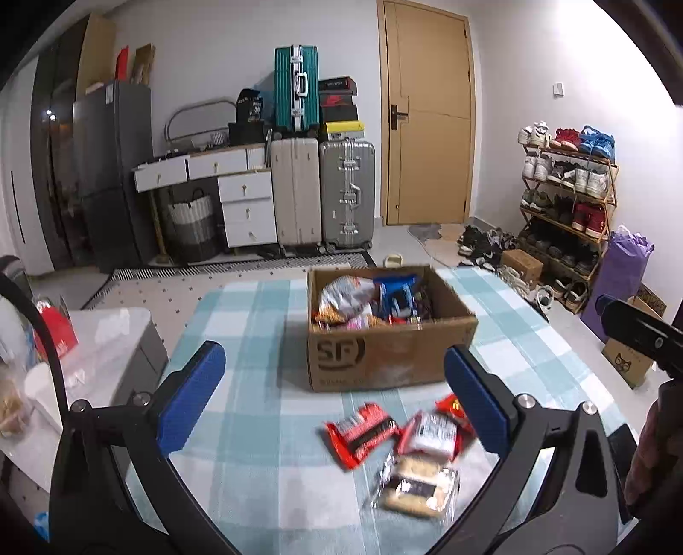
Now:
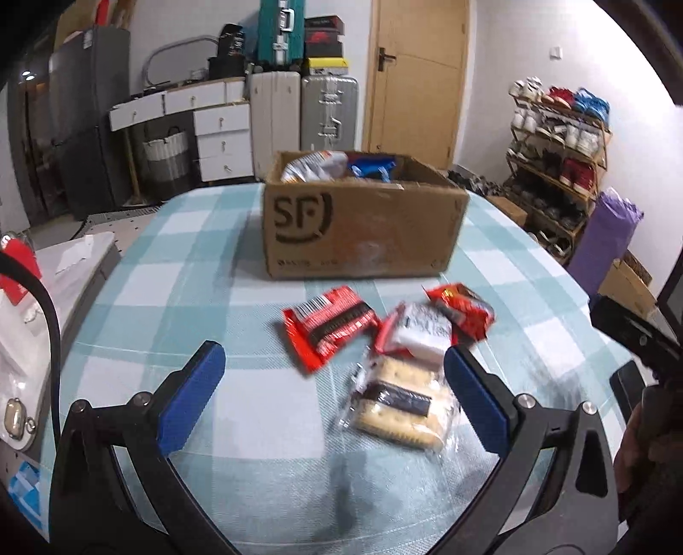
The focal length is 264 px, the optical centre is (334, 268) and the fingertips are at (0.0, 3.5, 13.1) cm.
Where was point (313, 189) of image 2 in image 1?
[349, 336]
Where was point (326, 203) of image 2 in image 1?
[360, 344]
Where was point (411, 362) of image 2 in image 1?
[424, 458]
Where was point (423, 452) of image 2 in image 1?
[429, 520]
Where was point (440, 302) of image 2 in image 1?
[448, 413]
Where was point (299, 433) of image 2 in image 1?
[341, 510]
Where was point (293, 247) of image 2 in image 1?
[332, 372]
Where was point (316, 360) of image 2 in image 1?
[354, 462]
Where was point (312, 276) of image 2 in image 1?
[347, 389]
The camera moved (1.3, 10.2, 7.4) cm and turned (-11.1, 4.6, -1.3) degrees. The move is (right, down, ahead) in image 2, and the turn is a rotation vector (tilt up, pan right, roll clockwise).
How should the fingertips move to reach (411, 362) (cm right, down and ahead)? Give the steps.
Same point in image 1: (424, 458)
Lens distortion: too large to triangulate
Estimated depth ≈ 21.0 cm
Right of the camera ≈ 6.7 cm
Down from the camera ≈ 8.1 cm
From the fingertips = (right, down, depth) - fingertips = (6.7, 8.1, 21.0) - (0.0, 3.5, 13.1) = (6.7, 4.6, 7.9) cm
Is that point where the fingertips would close? no
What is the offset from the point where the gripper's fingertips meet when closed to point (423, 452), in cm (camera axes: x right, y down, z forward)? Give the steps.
Same point in image 1: (429, 520)
Lens distortion: too large to triangulate
Estimated depth ≈ 15.6 cm
Right of the camera ≈ 6.8 cm
Down from the camera ≈ 14.1 cm
From the fingertips = (right, down, depth) - fingertips = (6.8, 14.1, 15.6) - (0.0, 3.5, 13.1) = (6.8, 10.6, 2.5) cm
Is that point where the fingertips would close? no
